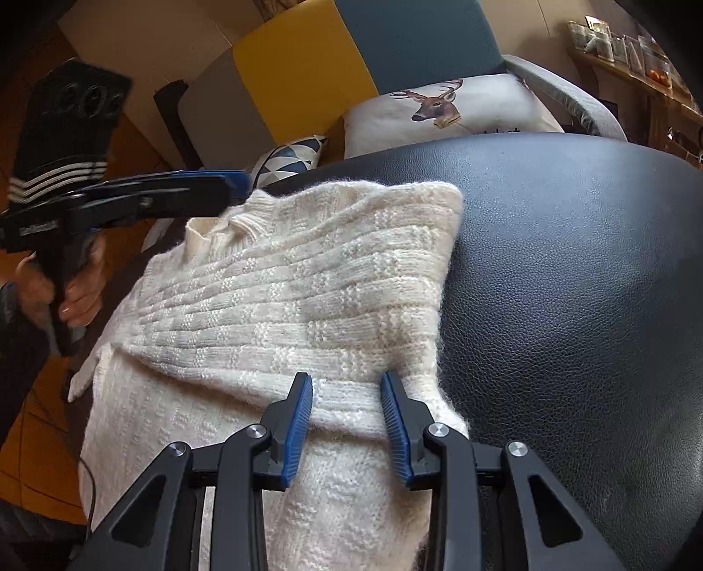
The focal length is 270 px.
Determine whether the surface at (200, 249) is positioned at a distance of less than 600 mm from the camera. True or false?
true
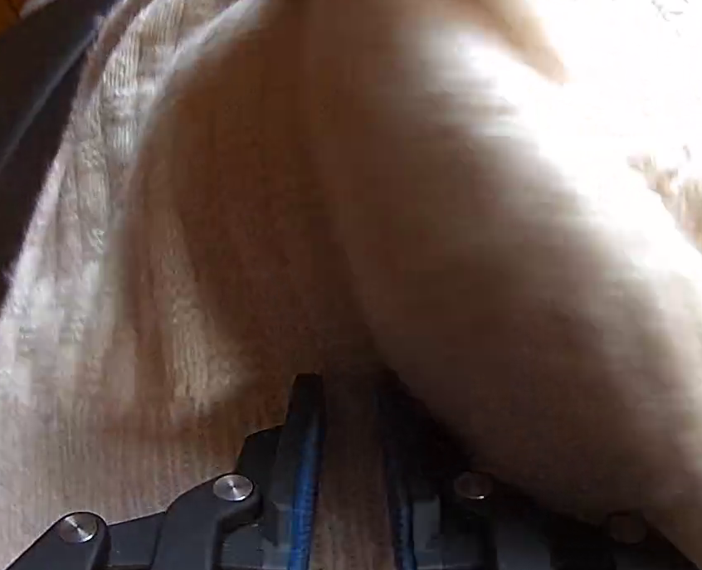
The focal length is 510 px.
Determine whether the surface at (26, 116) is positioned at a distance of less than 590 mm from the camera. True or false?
true
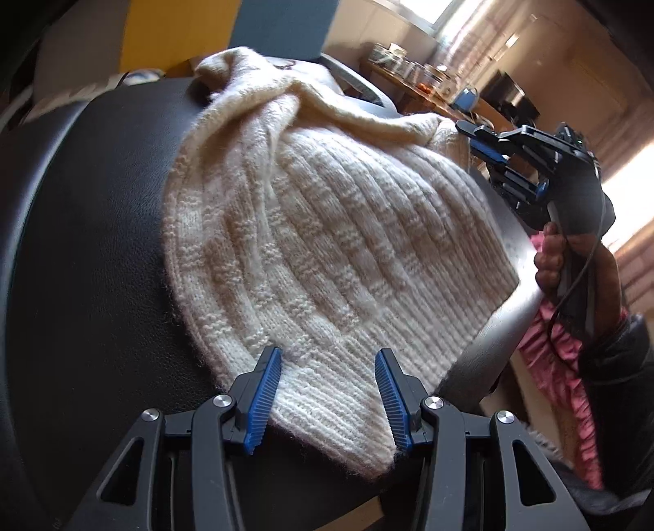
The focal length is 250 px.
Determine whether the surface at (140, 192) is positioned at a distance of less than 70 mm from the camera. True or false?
false
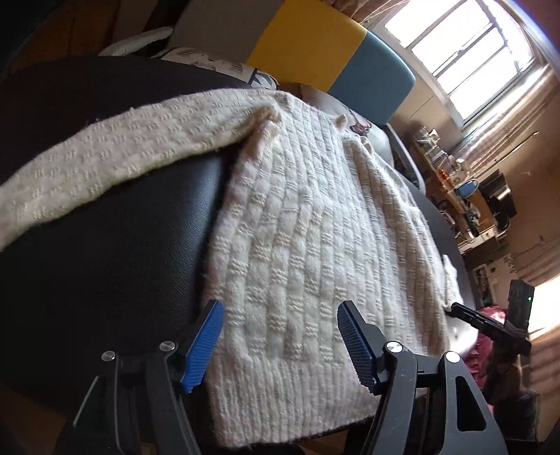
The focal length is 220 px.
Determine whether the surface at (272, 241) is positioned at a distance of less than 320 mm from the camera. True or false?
true
